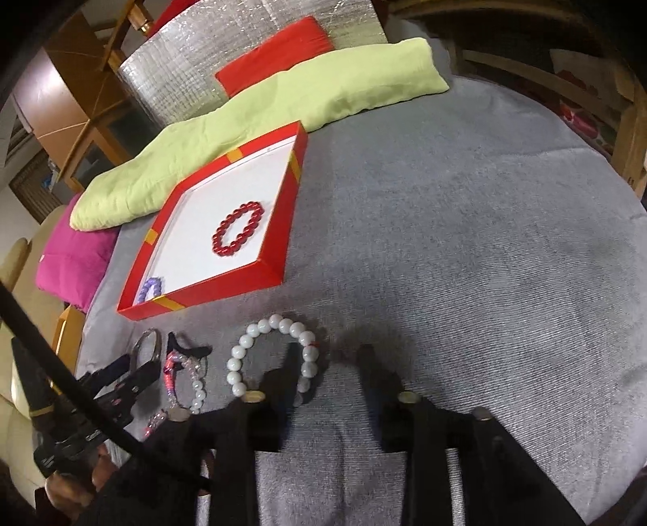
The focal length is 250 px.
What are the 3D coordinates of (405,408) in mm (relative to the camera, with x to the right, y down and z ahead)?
(26, 40, 72)

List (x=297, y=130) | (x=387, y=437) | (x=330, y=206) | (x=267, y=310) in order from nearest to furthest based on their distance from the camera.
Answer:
1. (x=387, y=437)
2. (x=267, y=310)
3. (x=330, y=206)
4. (x=297, y=130)

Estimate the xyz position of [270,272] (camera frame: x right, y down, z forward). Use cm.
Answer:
(-4.0, -0.9, 17.1)

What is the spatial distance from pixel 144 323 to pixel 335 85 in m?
0.424

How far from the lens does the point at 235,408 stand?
0.073m

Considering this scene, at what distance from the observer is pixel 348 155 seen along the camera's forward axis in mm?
256

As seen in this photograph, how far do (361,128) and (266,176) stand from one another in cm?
14.5

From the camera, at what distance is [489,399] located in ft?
0.310

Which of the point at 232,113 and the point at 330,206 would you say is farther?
the point at 232,113

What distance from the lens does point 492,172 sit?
16.8cm

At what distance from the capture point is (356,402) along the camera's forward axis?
121 mm

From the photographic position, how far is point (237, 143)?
1.166ft

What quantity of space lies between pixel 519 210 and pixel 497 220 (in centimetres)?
2.6

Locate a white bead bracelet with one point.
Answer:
[242,352]

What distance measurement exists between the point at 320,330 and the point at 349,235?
0.077 metres

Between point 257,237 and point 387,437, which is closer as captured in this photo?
point 387,437

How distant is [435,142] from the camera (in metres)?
0.218

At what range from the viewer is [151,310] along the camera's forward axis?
226 mm
